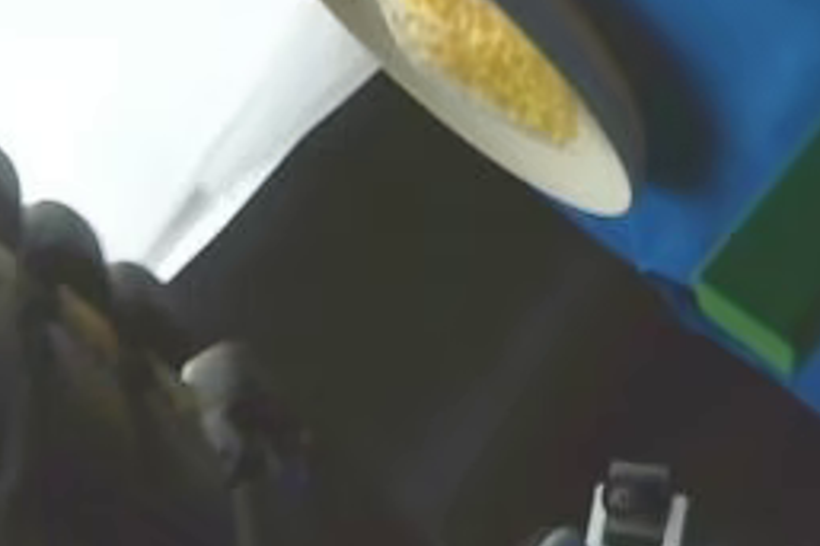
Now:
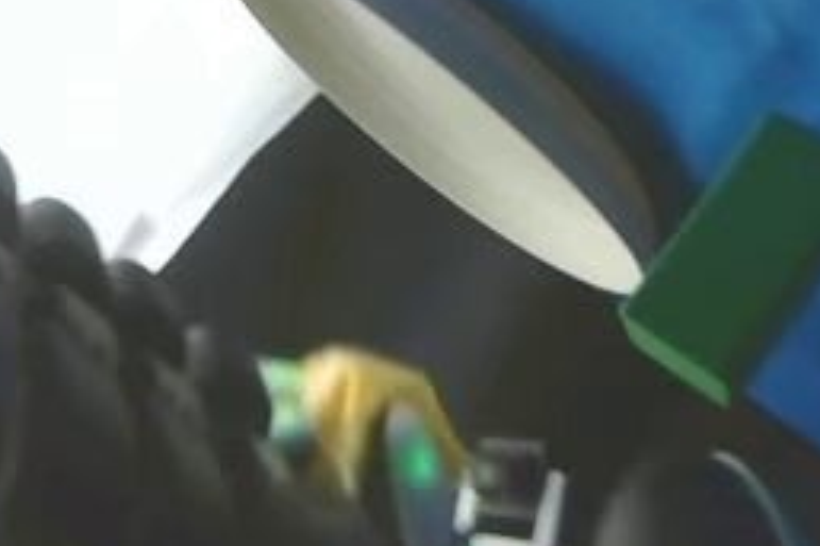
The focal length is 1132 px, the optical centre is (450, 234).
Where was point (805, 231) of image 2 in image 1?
out of view
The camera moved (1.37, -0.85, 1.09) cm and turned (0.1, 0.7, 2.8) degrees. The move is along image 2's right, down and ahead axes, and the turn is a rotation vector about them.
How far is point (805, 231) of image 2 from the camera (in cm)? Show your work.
Same point in image 1: out of view, so can't triangulate
Depth ≈ 20.5 cm
